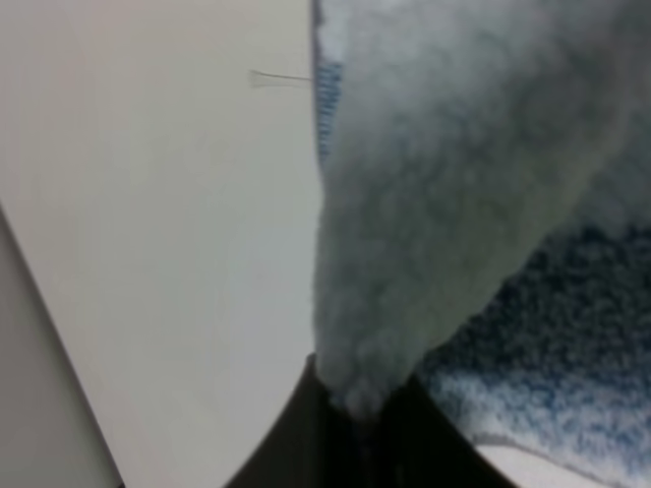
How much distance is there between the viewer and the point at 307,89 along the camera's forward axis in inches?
7.84

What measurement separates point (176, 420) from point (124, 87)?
0.514ft

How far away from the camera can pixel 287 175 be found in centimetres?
21.4

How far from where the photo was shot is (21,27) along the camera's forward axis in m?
0.258

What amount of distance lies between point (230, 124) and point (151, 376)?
0.140m

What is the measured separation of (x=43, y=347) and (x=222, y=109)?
0.216m

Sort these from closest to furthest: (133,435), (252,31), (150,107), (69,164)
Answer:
(252,31)
(150,107)
(69,164)
(133,435)

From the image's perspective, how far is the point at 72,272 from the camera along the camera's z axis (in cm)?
30.1

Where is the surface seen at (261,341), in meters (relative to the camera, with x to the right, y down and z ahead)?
(-0.025, 0.040, 0.250)

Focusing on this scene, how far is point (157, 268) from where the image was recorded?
0.873ft

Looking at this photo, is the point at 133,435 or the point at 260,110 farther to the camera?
the point at 133,435

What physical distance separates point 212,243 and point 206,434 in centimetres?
10.1

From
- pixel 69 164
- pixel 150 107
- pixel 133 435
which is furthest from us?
pixel 133 435

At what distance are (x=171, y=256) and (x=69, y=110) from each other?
0.244ft

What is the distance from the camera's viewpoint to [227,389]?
271mm

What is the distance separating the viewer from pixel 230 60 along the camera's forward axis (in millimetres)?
210

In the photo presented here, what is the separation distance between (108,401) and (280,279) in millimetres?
151

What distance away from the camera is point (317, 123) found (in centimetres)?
20.1

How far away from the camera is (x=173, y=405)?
29.6 centimetres

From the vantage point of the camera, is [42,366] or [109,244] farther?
[42,366]

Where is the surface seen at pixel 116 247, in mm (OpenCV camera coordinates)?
(-92, 3, 276)

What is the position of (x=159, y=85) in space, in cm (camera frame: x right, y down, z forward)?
(-6.1, -5.8, 23.0)

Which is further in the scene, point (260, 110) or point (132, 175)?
point (132, 175)
